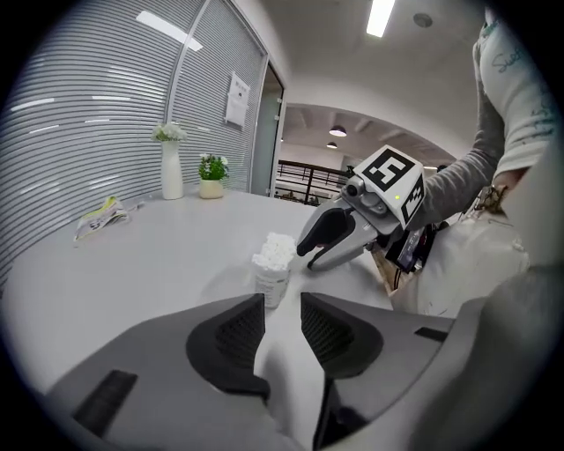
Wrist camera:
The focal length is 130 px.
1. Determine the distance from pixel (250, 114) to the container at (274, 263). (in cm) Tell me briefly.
About 179.1 centimeters, straight-line.
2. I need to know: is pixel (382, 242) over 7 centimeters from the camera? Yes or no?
yes
